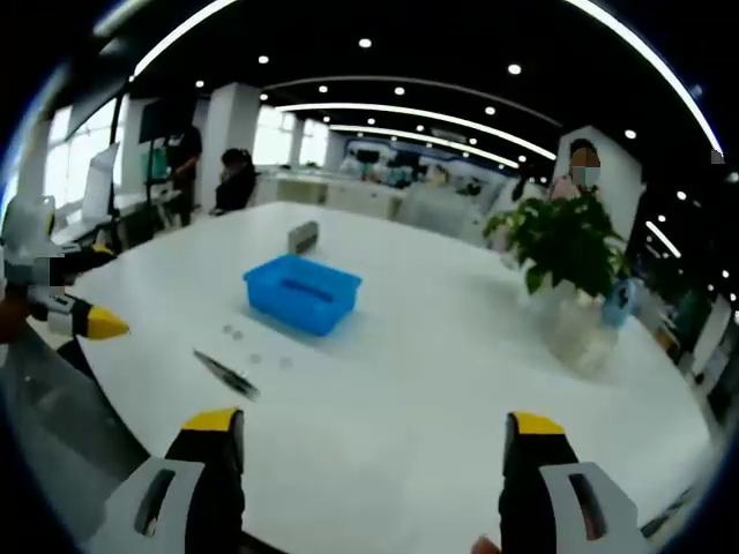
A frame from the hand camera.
(1) Does the surface at (x=232, y=350) or the surface at (x=305, y=142) sit farther from the camera?
Solution: The surface at (x=305, y=142).
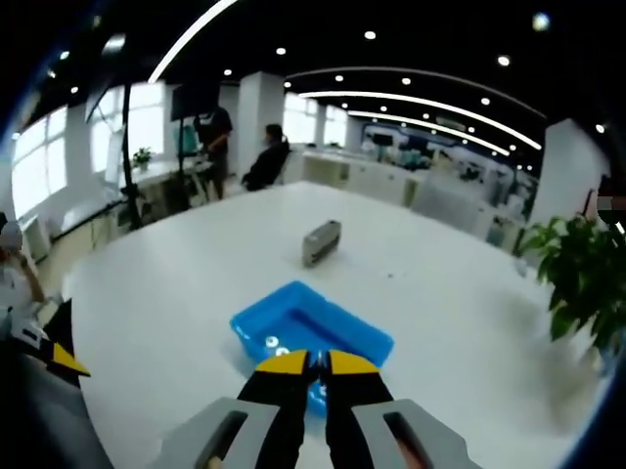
(2) Does the surface at (x=401, y=188) or the surface at (x=298, y=158) sit farther from the camera?
Solution: The surface at (x=298, y=158).
